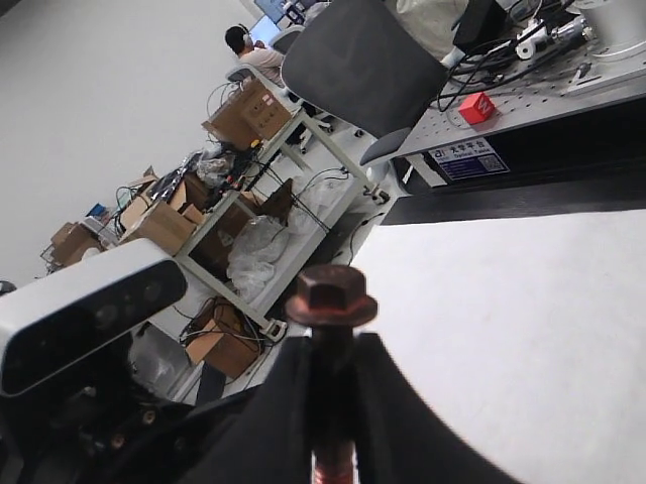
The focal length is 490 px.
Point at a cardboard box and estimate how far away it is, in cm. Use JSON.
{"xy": [229, 353], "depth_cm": 221.0}
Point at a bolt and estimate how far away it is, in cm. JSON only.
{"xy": [330, 303], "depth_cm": 9.5}
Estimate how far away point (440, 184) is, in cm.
82.2
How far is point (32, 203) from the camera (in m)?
3.350
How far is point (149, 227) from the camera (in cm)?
211.8
